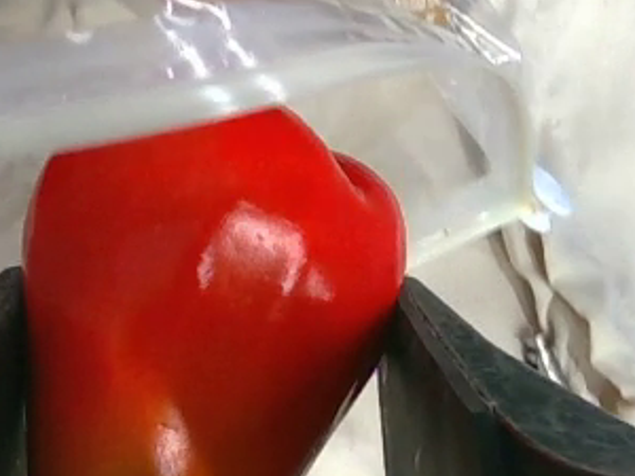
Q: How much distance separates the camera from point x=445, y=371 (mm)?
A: 106 mm
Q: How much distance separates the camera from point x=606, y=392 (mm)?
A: 281 mm
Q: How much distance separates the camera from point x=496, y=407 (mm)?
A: 92 mm
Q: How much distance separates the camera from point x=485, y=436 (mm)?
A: 91 mm
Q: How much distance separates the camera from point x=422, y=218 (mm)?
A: 271 mm
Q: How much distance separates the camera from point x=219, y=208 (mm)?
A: 112 mm
